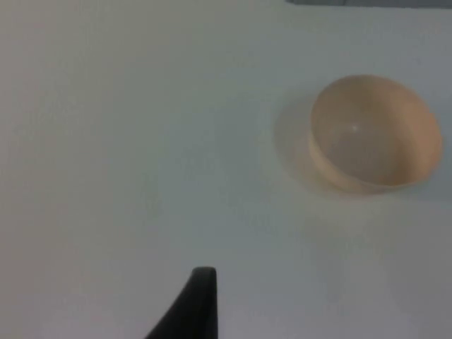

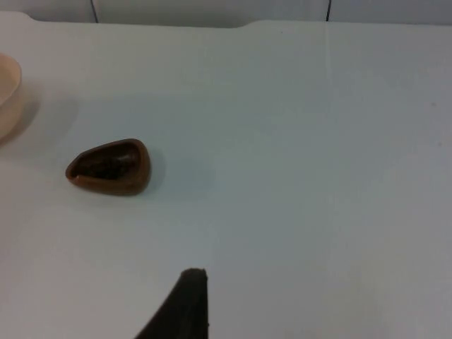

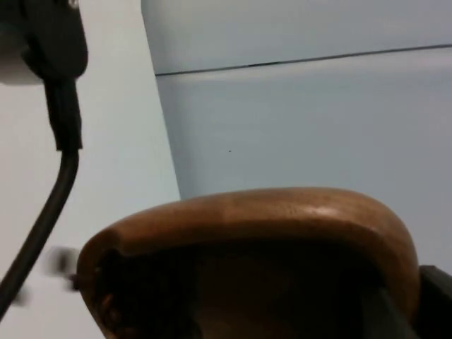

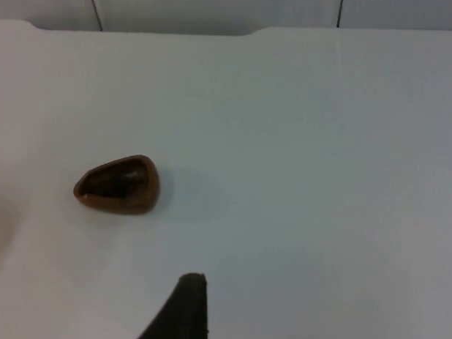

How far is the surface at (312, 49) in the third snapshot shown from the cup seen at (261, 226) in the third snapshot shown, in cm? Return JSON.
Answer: {"result_cm": 40.7}
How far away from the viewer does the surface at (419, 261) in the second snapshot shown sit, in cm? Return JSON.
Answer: {"result_cm": 42.7}
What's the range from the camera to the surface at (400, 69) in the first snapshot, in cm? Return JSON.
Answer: {"result_cm": 60.8}
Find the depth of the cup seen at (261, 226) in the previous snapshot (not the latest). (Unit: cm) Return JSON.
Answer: {"result_cm": 10.9}
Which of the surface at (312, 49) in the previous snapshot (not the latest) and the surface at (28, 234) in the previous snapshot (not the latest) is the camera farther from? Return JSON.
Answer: {"result": "surface at (312, 49) in the previous snapshot (not the latest)"}
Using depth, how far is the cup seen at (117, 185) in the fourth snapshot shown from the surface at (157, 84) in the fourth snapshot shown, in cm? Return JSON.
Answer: {"result_cm": 21.1}
